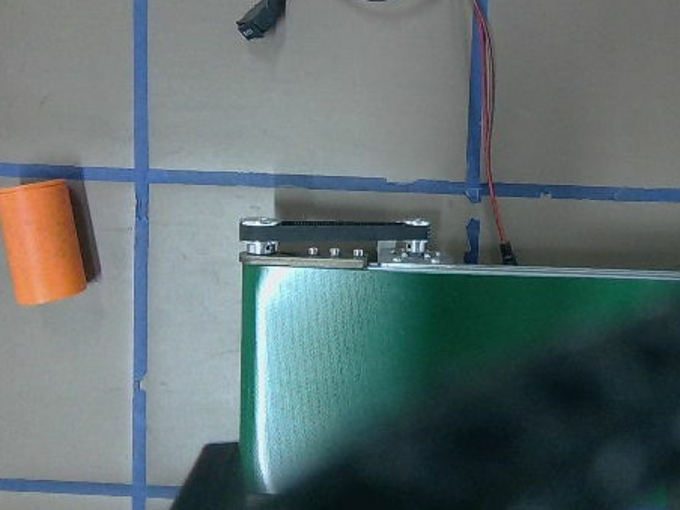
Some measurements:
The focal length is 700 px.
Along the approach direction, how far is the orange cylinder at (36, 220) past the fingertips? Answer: 31.4 cm or so.
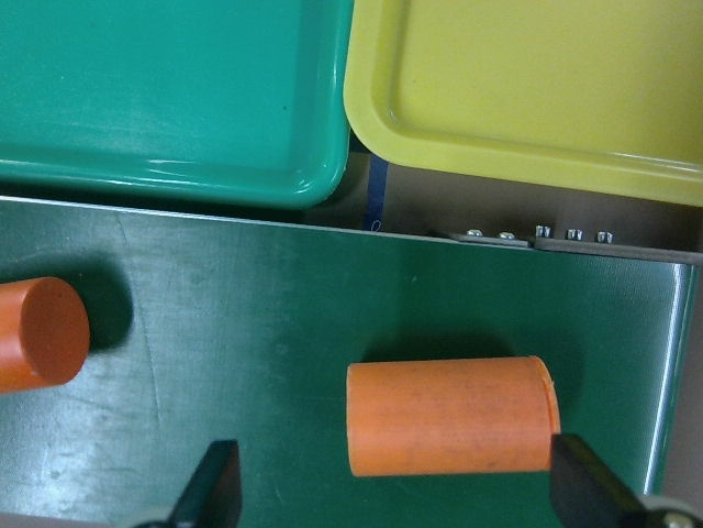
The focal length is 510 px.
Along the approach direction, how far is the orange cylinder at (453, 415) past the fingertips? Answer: 3.6 cm or so.
